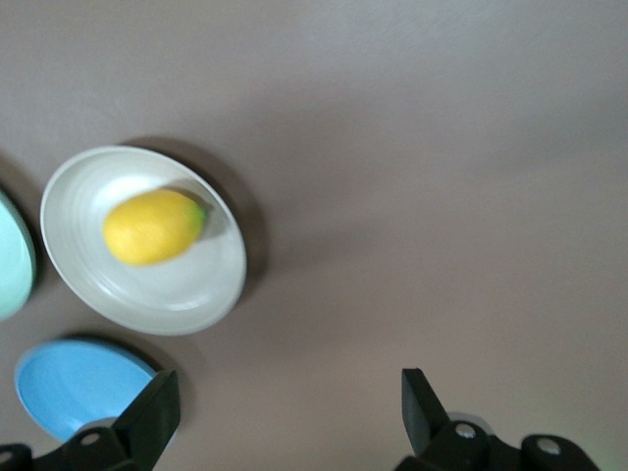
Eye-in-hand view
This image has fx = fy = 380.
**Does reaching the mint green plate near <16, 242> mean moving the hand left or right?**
Left

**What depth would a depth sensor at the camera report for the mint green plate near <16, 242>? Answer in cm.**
39.7 cm

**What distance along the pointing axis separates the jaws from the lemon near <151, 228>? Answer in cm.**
16.2 cm

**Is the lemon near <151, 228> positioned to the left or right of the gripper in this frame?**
Left

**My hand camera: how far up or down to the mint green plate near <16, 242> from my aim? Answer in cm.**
Up: 2.6 cm

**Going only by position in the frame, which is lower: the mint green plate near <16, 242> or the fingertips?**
The fingertips

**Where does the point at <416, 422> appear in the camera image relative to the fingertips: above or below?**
Below

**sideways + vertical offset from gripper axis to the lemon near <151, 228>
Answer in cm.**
Left: 12.6 cm and up: 4.9 cm

